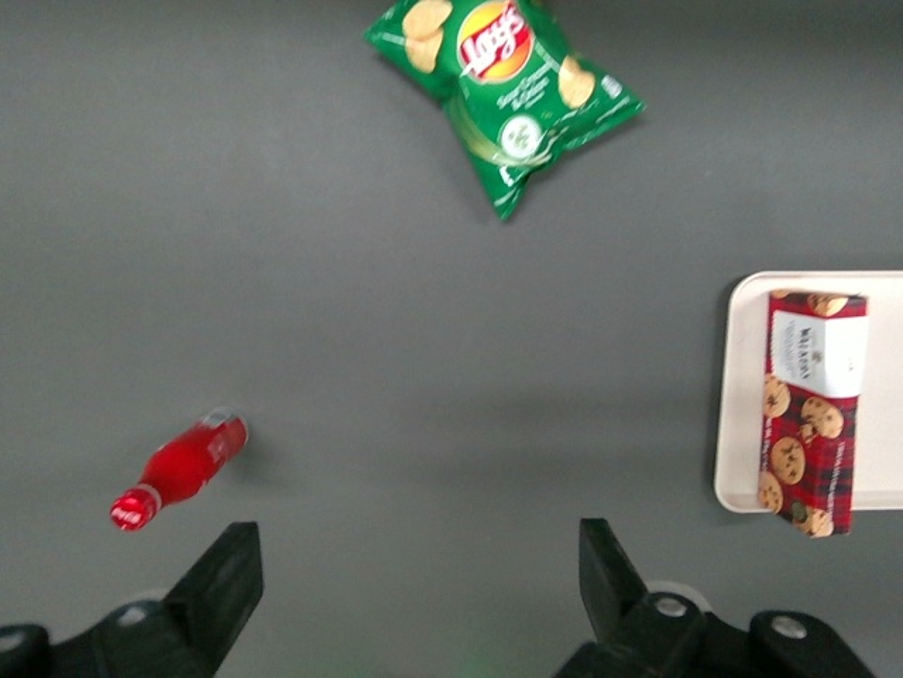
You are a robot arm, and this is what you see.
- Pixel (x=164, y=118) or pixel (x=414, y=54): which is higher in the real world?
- pixel (x=414, y=54)
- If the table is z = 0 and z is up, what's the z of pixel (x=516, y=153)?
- 5.5 centimeters
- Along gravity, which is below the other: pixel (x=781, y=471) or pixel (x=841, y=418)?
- pixel (x=781, y=471)
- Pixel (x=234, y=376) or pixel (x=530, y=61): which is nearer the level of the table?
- pixel (x=234, y=376)
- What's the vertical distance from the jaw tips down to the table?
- 40.8 centimeters
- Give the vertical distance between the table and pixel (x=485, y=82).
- 6.9 centimeters
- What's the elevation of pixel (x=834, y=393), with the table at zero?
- 9.4 centimeters
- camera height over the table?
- 56.0 centimeters
